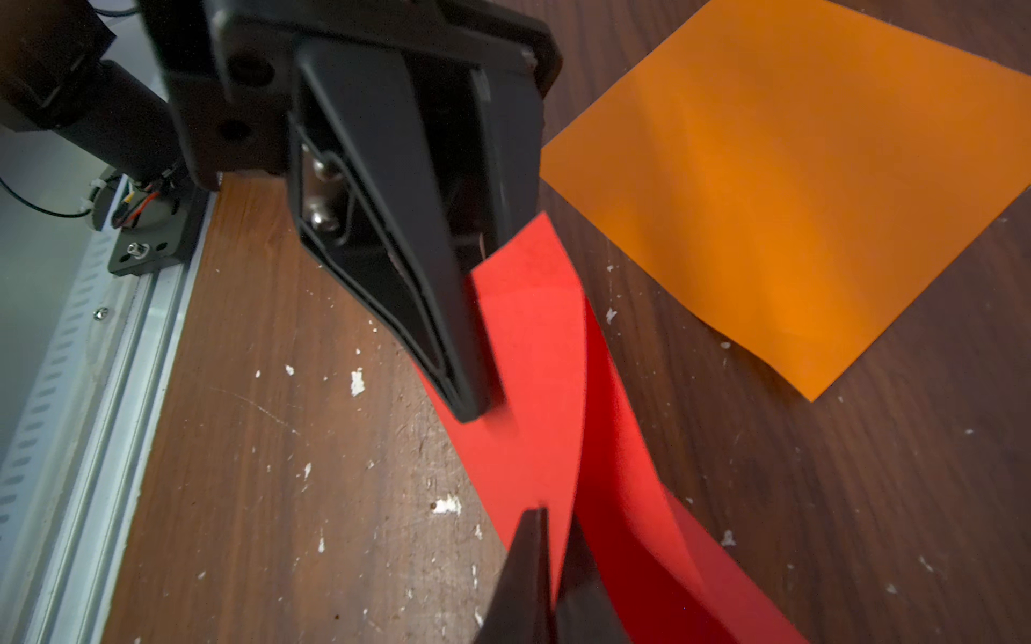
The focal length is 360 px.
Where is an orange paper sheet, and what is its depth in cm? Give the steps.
Location: (800, 157)
Endpoints: (666, 288), (916, 35)
Size in pixels = √((916 − 666)² + (288 − 35)²) = 356 px
True size ≈ 19.4 cm
Depth = focal length × true size / size in pixels = 360 × 19.4 / 356 = 19.6 cm
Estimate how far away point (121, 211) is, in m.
0.300
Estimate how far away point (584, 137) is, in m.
0.227
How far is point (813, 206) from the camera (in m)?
0.177
